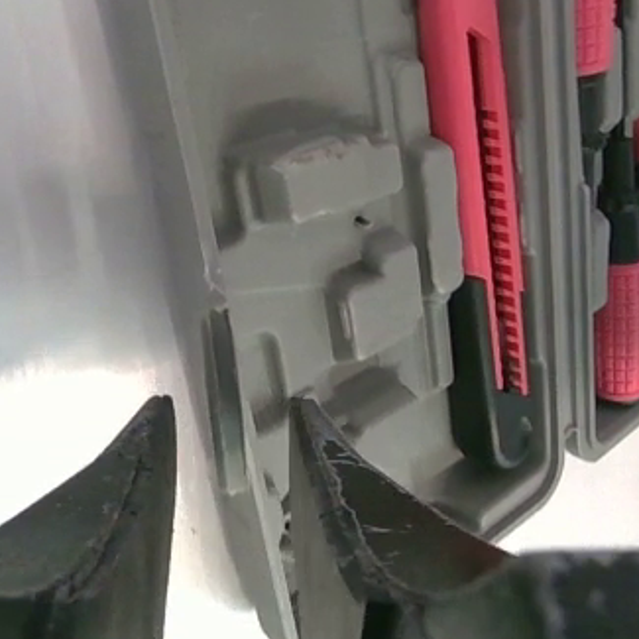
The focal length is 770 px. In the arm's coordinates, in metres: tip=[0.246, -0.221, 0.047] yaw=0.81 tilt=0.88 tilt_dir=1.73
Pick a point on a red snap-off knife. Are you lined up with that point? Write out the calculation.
Red snap-off knife: pixel (461, 48)
Spot straight below the gripper: (134, 375)
Error right in the picture: about 0.089 m
Error up in the picture: about 0.078 m
Picture right, in the arm's axes = (cos(yaw), sin(yaw)) = (cos(0.81), sin(0.81)) = (0.689, 0.724)
Picture up, in the arm's axes = (-sin(yaw), cos(yaw)) = (-0.724, 0.689)
Move = error right * picture right + error up * picture up = 0.089 * (0.689, 0.724) + 0.078 * (-0.724, 0.689) = (0.005, 0.118) m
Goal = tip + move = (0.246, -0.221) + (0.005, 0.118) = (0.251, -0.103) m
Distance to move = sqrt(0.005^2 + 0.118^2) = 0.118 m
Lined up (within 0.02 m)? 0.118 >= 0.02, so no
